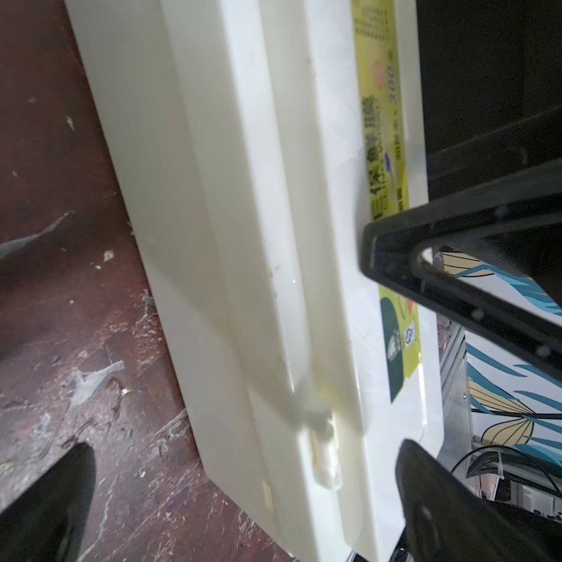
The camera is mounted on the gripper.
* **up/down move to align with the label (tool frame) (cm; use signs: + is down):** -10.9
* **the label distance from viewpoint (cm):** 9.8
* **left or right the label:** right
